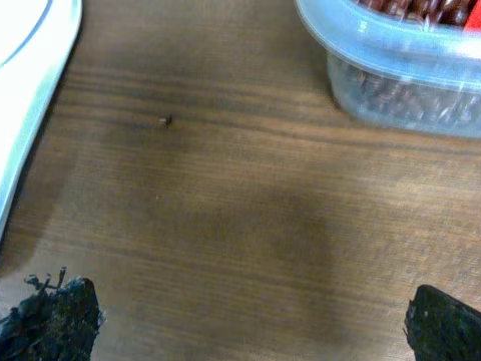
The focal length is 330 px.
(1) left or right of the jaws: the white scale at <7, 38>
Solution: left
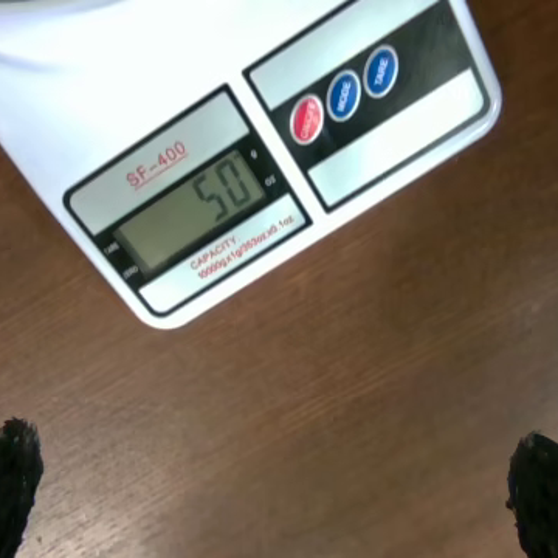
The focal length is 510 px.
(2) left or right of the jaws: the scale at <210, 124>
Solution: left
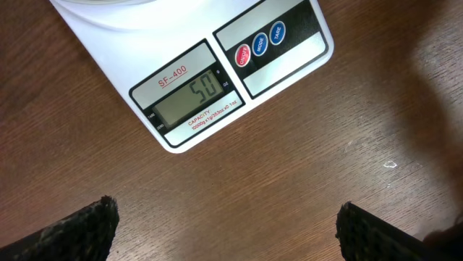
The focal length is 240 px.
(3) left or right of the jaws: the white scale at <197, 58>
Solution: left
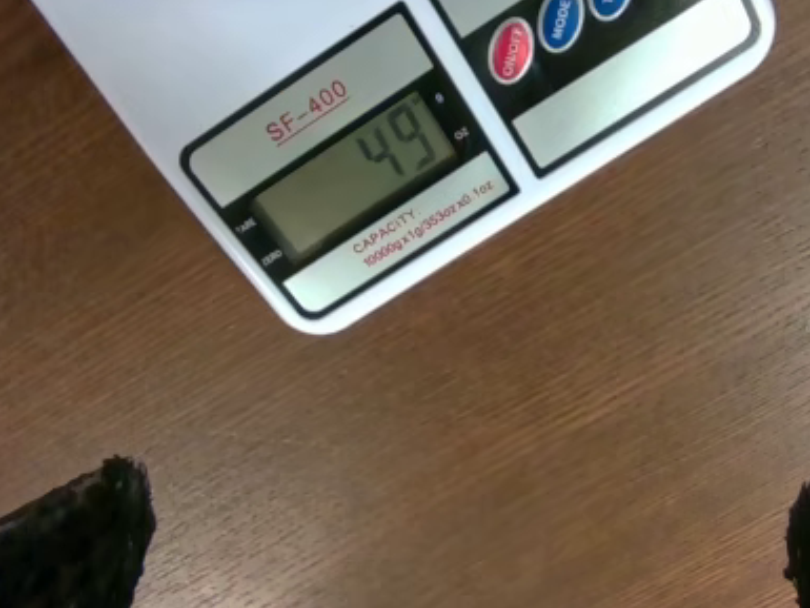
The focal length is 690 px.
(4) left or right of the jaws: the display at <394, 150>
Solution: left
